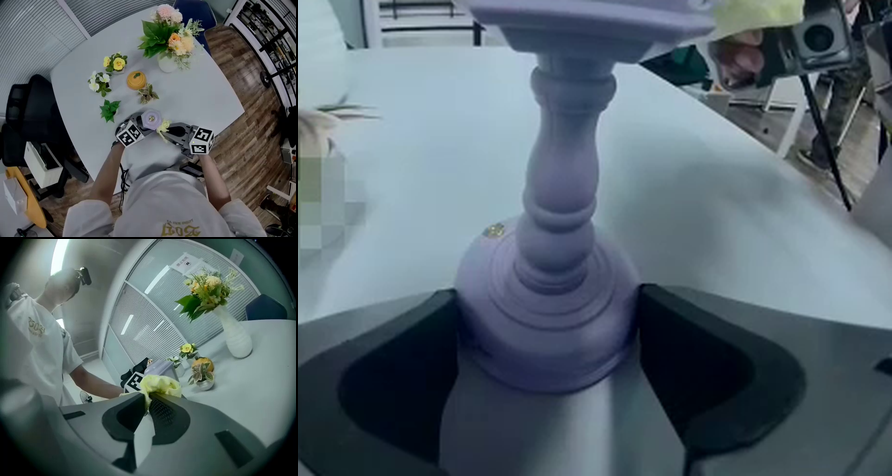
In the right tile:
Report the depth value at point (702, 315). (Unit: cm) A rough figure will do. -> 8
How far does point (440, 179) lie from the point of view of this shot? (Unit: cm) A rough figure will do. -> 17
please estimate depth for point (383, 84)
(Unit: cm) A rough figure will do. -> 26
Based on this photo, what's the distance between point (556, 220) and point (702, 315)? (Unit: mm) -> 45
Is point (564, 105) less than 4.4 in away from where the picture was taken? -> yes
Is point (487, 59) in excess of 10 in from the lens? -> yes
